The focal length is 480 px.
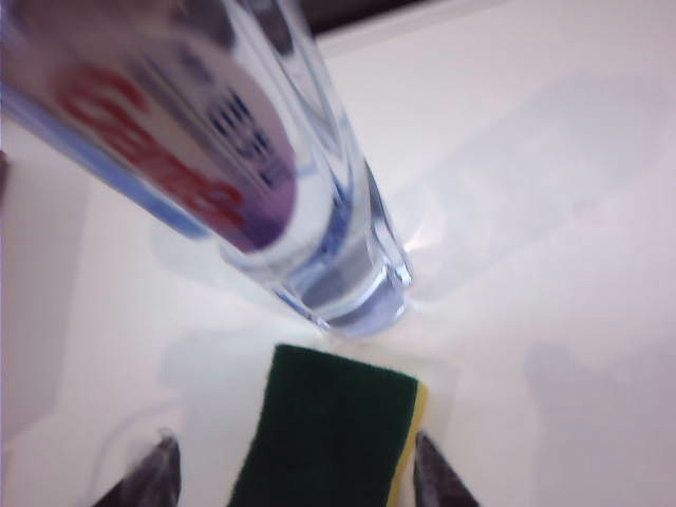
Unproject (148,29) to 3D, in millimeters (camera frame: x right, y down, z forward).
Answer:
(-29, -33, 71)

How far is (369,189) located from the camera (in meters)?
0.161

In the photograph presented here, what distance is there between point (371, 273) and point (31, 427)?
0.775 feet

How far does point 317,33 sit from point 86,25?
0.959 ft

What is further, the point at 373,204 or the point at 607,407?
the point at 607,407

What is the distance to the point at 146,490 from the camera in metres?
0.079

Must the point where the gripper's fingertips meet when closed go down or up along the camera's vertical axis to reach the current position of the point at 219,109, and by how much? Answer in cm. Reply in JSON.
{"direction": "up", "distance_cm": 6.3}

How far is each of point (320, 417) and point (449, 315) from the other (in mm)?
80

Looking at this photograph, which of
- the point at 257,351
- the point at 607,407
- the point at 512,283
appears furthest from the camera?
the point at 257,351

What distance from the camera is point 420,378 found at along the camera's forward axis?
232mm

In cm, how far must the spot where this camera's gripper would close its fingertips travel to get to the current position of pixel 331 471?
12.0

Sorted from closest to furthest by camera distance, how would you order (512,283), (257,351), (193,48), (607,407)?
(193,48), (607,407), (512,283), (257,351)

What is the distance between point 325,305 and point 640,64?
0.215 metres

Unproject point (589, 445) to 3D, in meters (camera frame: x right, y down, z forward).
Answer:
(0.104, 0.081, 0.203)

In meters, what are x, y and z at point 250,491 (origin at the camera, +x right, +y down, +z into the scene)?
(-0.040, 0.104, 0.209)

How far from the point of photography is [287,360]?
221 mm

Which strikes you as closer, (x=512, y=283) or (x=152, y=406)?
(x=512, y=283)

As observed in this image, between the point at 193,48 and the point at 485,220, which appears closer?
the point at 193,48

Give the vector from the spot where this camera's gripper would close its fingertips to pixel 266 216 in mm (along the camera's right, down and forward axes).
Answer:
(-11, -46, 25)

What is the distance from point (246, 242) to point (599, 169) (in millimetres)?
195

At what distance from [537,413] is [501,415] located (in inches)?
0.60

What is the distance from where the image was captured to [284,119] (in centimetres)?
10.2

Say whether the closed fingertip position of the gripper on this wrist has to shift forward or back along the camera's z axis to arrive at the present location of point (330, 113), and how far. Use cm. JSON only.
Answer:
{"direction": "forward", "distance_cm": 2.5}

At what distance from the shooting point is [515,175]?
0.254 m

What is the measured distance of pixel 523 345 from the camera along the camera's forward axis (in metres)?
0.224

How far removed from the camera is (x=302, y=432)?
0.210 m

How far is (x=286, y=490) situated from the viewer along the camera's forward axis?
0.671 feet
